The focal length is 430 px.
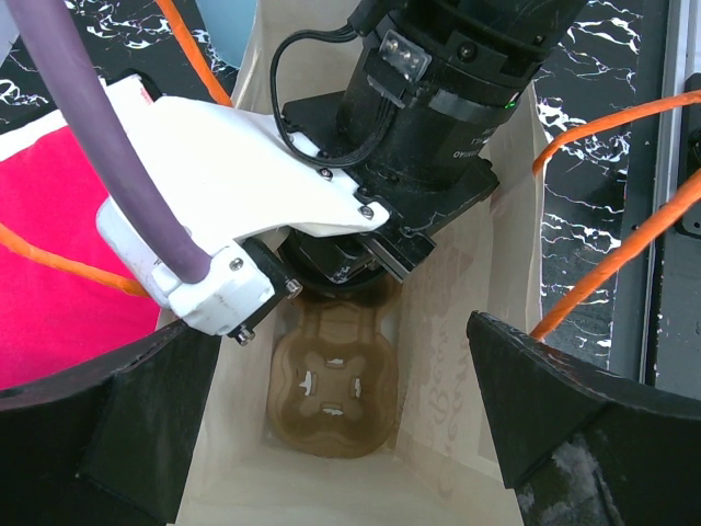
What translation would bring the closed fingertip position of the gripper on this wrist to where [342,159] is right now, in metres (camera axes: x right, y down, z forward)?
(-0.001, -0.056, -0.002)

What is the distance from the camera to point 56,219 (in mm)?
367

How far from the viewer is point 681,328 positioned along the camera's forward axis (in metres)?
0.413

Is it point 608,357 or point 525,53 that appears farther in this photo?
point 608,357

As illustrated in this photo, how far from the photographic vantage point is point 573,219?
0.443m

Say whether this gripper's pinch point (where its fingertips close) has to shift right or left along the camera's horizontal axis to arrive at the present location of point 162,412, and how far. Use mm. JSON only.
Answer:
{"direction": "left", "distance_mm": 44}

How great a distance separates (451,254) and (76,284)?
0.998 ft

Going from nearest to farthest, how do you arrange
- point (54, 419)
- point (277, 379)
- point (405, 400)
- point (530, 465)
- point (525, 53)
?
point (54, 419) < point (530, 465) < point (525, 53) < point (405, 400) < point (277, 379)

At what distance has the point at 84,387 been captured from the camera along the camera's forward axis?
0.077 meters

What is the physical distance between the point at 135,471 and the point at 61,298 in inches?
12.60

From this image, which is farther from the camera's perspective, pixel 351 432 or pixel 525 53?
pixel 351 432

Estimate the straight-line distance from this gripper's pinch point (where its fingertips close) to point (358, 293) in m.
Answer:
0.221

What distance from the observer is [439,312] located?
26.5 cm

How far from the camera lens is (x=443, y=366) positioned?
0.822ft

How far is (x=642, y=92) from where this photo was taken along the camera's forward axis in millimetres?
487

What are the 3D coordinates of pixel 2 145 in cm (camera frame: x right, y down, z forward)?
(-33.1, -11.5, 40.1)

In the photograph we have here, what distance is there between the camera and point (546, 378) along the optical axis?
0.094 m

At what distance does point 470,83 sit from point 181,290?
102 millimetres

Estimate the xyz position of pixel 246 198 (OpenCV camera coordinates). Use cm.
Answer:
(-2.8, -1.8, 11.2)

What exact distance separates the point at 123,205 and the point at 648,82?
1.969 feet

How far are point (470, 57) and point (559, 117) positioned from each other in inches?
16.37

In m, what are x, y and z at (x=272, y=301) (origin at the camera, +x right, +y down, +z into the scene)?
(-0.021, 0.009, 0.111)

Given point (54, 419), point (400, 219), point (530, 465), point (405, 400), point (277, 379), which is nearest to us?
point (54, 419)

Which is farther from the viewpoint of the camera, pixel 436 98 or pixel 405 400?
pixel 405 400

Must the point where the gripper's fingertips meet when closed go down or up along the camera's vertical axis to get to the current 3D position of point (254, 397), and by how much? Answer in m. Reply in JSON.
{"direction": "down", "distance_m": 0.079}

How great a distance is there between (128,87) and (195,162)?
37.9cm

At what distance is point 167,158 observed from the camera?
0.110m
